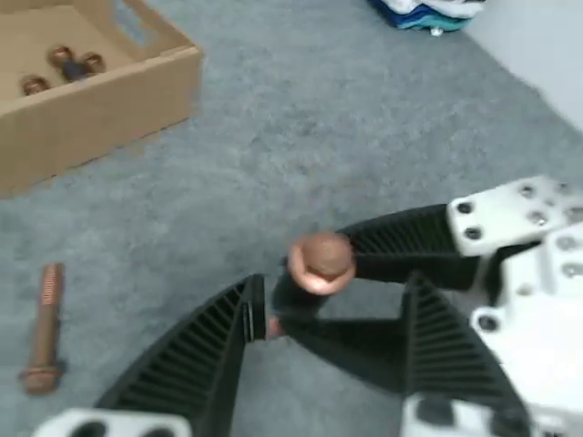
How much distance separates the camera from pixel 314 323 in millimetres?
141

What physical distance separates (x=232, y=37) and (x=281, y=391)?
37.3 cm

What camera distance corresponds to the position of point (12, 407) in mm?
210

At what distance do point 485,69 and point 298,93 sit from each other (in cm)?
34.2

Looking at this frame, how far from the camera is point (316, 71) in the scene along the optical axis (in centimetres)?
46.9

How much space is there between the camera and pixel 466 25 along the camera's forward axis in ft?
2.284

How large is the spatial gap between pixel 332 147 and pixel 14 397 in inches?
12.18

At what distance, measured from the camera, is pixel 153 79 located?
29.8cm

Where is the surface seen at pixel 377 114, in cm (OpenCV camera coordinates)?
(9.7, -11.6, 45.6)

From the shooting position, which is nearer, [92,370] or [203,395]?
[203,395]

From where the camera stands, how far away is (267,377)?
0.257 metres

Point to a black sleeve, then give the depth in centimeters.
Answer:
(293, 293), 13.9 centimeters

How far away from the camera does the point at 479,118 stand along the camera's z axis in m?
0.520

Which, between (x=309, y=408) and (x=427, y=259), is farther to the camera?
(x=309, y=408)

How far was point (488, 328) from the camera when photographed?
0.367 ft

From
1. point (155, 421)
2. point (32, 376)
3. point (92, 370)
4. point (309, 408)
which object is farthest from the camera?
point (309, 408)

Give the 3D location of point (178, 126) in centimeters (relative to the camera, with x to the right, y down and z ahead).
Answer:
(-9.6, -8.0, 35.6)

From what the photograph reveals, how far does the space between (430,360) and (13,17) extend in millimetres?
451
